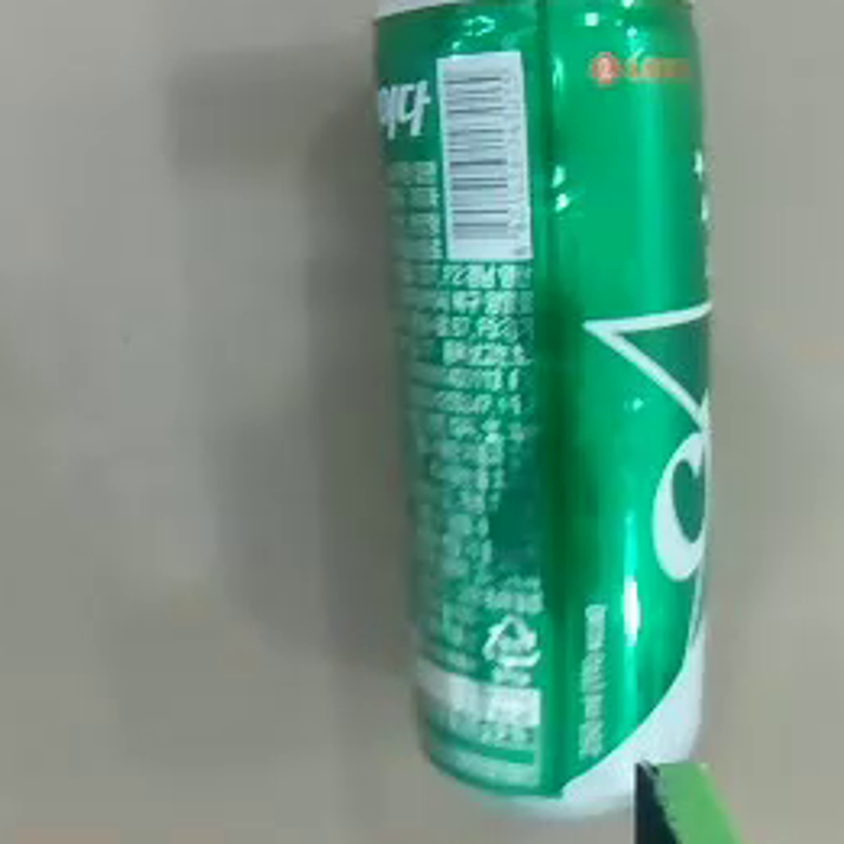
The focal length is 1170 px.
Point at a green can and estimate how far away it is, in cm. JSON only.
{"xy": [538, 101], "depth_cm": 16.3}
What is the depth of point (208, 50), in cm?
20.8
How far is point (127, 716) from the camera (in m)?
0.242
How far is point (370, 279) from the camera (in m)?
0.219
